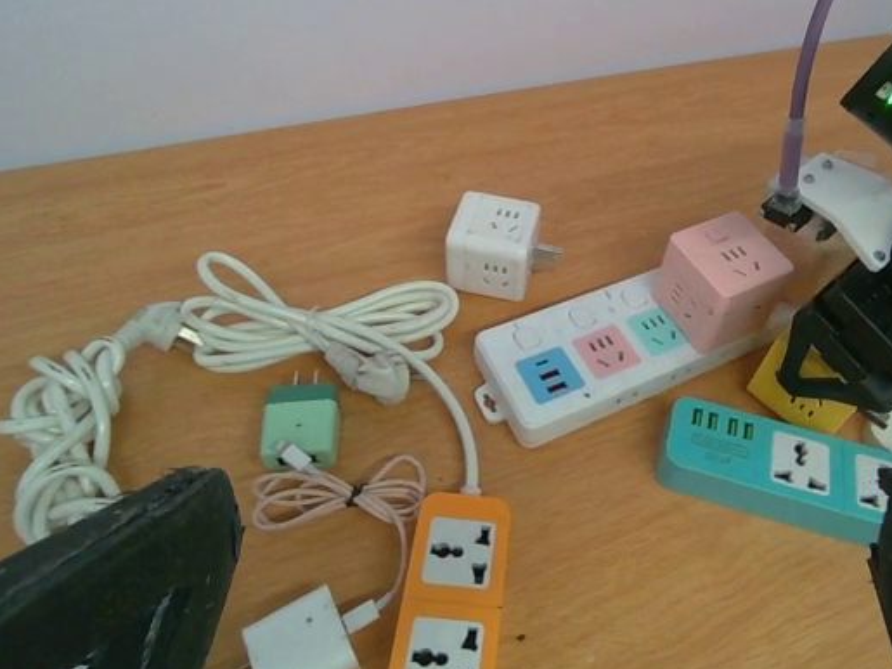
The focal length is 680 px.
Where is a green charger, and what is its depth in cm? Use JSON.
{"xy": [302, 427], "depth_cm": 39.1}
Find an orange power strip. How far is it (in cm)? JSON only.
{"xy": [452, 588], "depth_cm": 33.3}
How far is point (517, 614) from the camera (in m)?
0.36
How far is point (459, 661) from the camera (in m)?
0.31
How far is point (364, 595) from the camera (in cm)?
35.6
